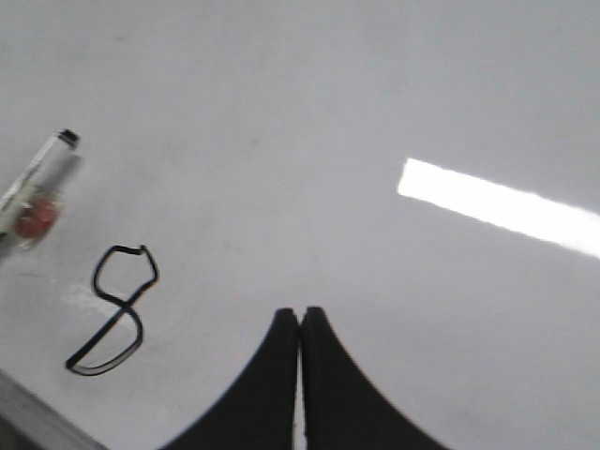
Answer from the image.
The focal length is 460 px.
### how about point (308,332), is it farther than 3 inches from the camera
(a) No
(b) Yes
b

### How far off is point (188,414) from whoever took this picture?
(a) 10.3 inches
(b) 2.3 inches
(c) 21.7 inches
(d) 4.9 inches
a

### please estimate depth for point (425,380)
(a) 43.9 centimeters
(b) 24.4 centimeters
b

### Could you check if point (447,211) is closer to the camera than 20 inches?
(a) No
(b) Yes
b

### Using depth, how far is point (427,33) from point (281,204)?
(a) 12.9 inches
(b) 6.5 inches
b

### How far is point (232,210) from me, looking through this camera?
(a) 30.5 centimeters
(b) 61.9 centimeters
a

